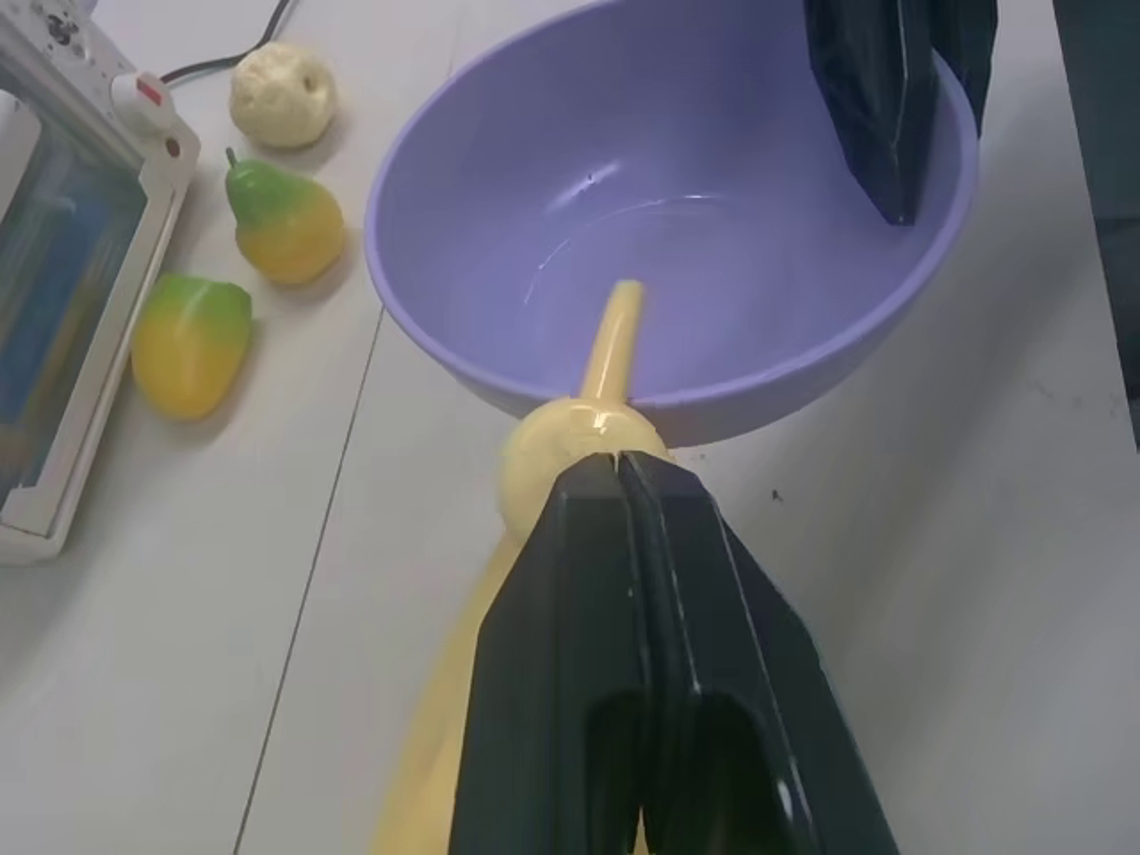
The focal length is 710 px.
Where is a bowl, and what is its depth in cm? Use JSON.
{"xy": [695, 250], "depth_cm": 20.6}
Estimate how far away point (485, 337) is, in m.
0.194
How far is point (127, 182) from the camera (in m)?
0.446
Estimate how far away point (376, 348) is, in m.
0.424
